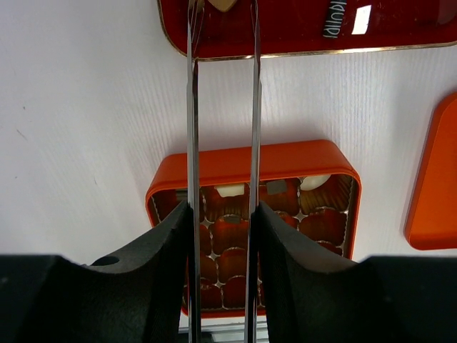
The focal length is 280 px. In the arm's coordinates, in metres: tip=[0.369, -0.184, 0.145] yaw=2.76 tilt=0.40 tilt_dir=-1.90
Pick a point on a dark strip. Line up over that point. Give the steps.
Dark strip: pixel (335, 18)
Where the gripper would land: (226, 128)
Gap right in the picture ≈ 0.082 m
Gap up in the picture ≈ 0.093 m
Picture right, in the arm's axes = (cos(yaw), sin(yaw)) = (cos(2.76), sin(2.76)) = (-0.928, 0.372)
Picture up, in the arm's axes = (-sin(yaw), cos(yaw)) = (-0.372, -0.928)
Move = gap right * picture right + gap up * picture up = 0.082 * (-0.928, 0.372) + 0.093 * (-0.372, -0.928) = (-0.111, -0.056) m
New position = tip + move = (0.369, -0.184) + (-0.111, -0.056) = (0.258, -0.240) m
Distance to move = sqrt((-0.111)^2 + (-0.056)^2) = 0.124 m
Lined up before the move (within 0.02 m)? 0.124 >= 0.02, so no
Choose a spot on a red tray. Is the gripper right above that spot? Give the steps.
Red tray: pixel (285, 28)
Where the gripper would land: (226, 128)
Gap right in the picture ≈ 0.047 m
Gap up in the picture ≈ 0.085 m
Picture right, in the arm's axes = (cos(yaw), sin(yaw)) = (cos(2.76), sin(2.76)) = (-0.928, 0.372)
Picture up, in the arm's axes = (-sin(yaw), cos(yaw)) = (-0.372, -0.928)
Move = gap right * picture right + gap up * picture up = 0.047 * (-0.928, 0.372) + 0.085 * (-0.372, -0.928) = (-0.075, -0.061) m
New position = tip + move = (0.369, -0.184) + (-0.075, -0.061) = (0.294, -0.245) m
Distance to move = sqrt((-0.075)^2 + (-0.061)^2) = 0.097 m
Lined up (within 0.02 m)? 0.097 >= 0.02, so no
